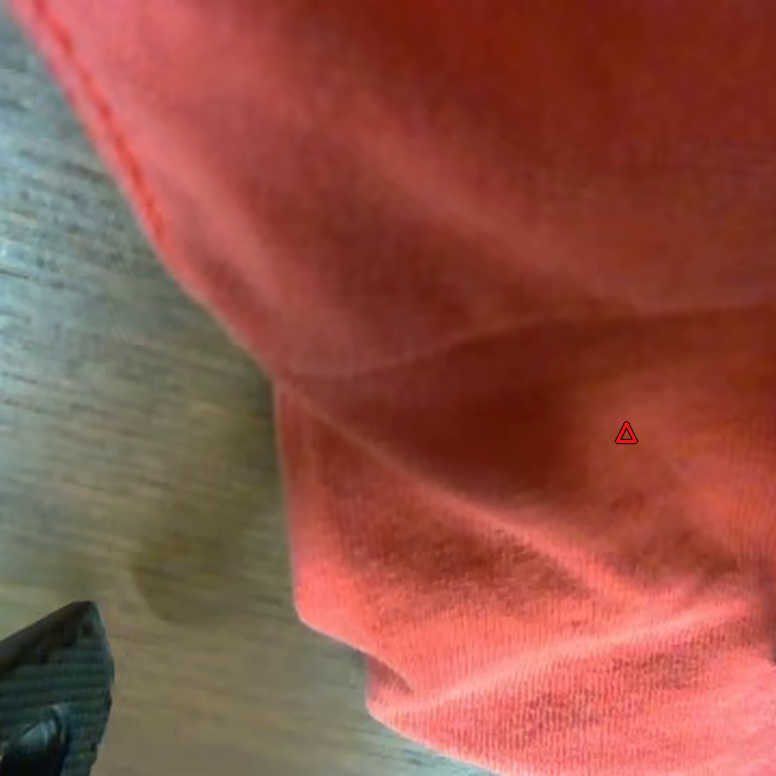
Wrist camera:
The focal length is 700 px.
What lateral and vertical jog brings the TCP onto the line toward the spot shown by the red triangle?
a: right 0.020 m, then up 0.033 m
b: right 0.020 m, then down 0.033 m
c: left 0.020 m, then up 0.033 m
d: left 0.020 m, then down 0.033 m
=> a
